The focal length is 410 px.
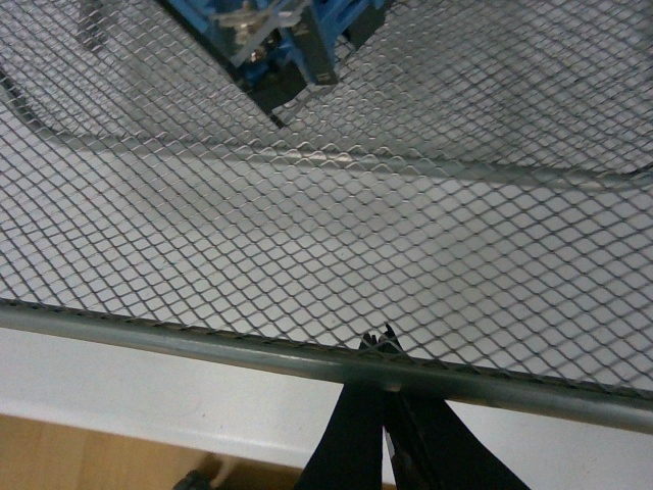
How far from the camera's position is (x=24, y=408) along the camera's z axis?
0.646 ft

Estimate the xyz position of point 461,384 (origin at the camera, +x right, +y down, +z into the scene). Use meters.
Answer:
(0.025, 0.025, 0.075)

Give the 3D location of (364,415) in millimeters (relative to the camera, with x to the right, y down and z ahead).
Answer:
(7, 29, 71)

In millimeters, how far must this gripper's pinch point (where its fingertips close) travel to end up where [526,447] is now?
110

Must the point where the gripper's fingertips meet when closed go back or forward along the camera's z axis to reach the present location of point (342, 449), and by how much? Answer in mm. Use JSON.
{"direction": "back", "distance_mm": 35}

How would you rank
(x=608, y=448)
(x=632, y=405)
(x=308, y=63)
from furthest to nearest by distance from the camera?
(x=608, y=448), (x=308, y=63), (x=632, y=405)

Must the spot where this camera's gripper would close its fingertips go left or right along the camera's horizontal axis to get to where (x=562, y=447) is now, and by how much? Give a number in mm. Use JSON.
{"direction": "right", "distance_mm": 86}

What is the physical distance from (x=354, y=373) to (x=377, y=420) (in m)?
0.010

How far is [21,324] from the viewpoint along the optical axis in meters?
0.081

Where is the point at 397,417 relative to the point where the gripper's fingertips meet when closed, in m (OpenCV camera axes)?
(0.005, 0.009, -0.024)

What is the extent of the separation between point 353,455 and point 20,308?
7.2 cm

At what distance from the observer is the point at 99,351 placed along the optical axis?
0.195 m

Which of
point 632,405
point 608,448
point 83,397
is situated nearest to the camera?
point 632,405

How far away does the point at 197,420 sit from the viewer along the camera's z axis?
18.3cm

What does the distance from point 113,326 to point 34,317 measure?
0.71 inches

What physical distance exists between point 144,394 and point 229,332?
0.138 meters

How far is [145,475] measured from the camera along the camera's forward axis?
0.824m

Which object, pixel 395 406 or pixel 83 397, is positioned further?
pixel 83 397

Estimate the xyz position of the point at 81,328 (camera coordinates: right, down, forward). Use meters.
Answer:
(-0.048, 0.015, 0.079)

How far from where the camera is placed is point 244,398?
181 mm

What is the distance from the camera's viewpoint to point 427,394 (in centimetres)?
7.5

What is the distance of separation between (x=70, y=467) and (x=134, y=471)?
14.6cm

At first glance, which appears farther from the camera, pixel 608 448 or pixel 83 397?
pixel 83 397

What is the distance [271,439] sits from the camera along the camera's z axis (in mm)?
177

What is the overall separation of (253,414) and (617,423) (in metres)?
0.144

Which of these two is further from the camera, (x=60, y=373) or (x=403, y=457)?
(x=60, y=373)

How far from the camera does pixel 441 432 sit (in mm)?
67
